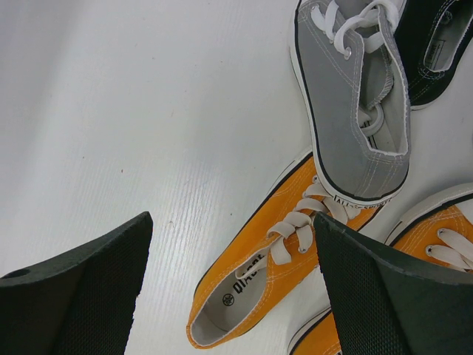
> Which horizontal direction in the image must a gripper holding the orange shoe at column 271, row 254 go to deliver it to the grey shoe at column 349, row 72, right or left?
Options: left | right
right
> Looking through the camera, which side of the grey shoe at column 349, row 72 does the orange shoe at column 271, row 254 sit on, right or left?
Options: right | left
left
